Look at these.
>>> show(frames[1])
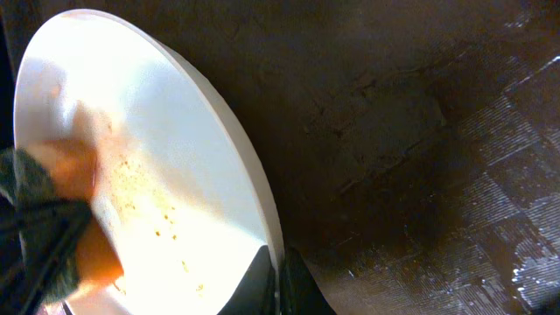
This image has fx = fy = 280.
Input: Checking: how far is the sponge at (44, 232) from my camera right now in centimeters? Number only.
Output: 15.2
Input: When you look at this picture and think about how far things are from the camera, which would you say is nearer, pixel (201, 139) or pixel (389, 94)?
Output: pixel (389, 94)
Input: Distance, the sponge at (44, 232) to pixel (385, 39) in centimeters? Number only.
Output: 18.7
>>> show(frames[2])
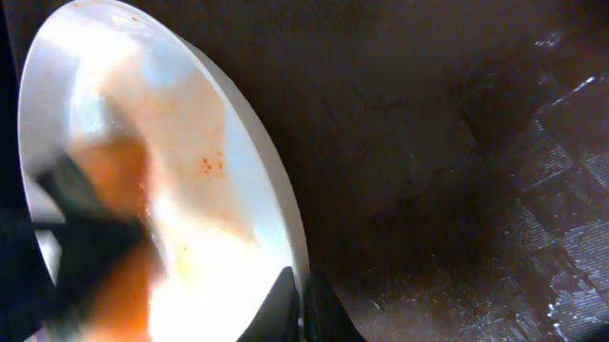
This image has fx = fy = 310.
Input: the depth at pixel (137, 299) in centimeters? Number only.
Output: 14.9
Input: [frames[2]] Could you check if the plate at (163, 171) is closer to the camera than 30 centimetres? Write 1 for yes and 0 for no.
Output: 1
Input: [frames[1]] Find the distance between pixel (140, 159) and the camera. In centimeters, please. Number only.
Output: 14.0
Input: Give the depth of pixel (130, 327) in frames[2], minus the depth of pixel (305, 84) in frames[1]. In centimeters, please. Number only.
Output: 5.6
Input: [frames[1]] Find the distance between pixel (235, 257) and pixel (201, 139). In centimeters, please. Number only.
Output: 4.9
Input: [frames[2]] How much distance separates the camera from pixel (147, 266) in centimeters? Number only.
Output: 15.0
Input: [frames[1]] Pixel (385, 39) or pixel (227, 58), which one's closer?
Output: pixel (385, 39)
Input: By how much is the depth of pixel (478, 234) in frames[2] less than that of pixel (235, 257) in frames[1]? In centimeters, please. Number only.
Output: 3.7
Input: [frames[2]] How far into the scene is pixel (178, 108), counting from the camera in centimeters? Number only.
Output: 12.3
